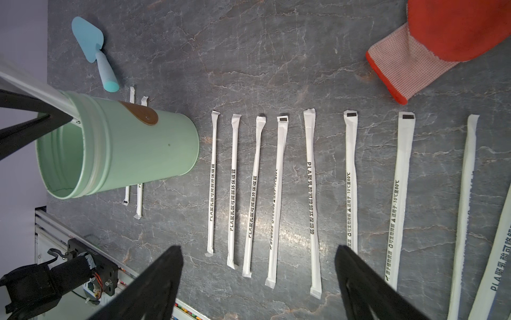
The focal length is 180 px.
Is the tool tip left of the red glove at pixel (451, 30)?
Yes.
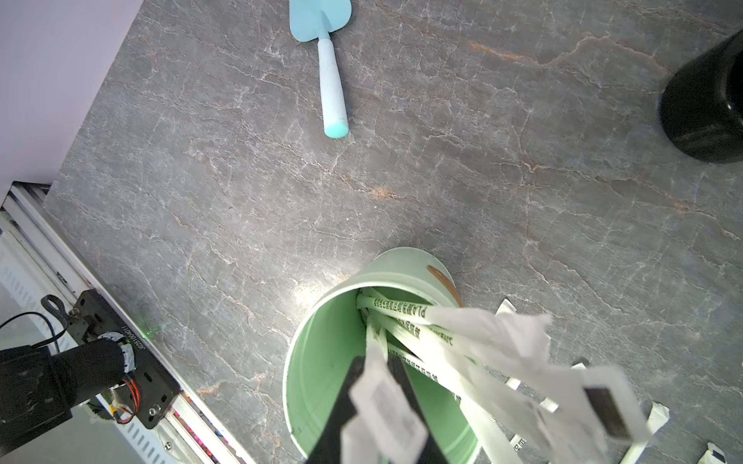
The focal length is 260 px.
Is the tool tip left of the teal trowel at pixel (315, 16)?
No.
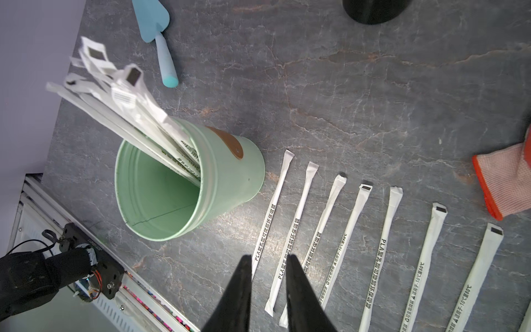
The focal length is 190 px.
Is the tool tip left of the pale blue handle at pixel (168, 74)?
No.
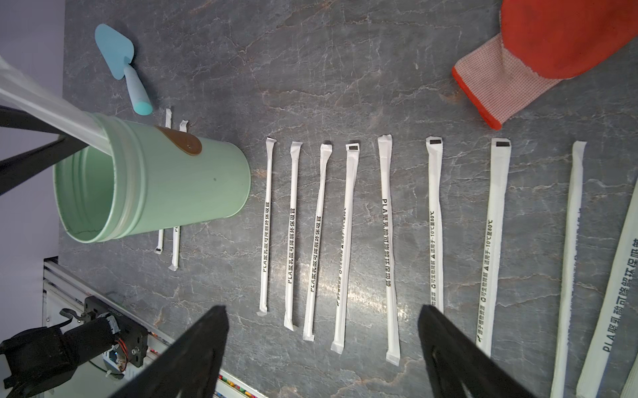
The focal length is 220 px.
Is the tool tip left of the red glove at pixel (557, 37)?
Yes.
